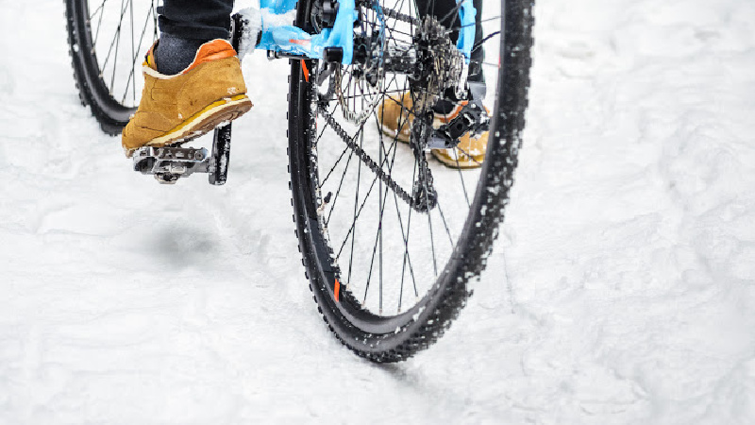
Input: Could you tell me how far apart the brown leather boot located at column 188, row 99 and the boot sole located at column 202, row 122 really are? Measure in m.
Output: 0.033 m
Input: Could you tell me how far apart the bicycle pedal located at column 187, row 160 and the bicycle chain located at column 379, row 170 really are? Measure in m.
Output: 0.260 m
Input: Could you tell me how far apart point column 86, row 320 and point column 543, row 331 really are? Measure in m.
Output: 0.563 m
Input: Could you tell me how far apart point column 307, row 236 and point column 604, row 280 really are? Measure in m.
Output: 0.410 m
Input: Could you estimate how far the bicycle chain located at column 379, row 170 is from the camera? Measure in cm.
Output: 124.2 cm
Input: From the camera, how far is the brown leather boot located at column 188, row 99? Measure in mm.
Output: 1136 mm
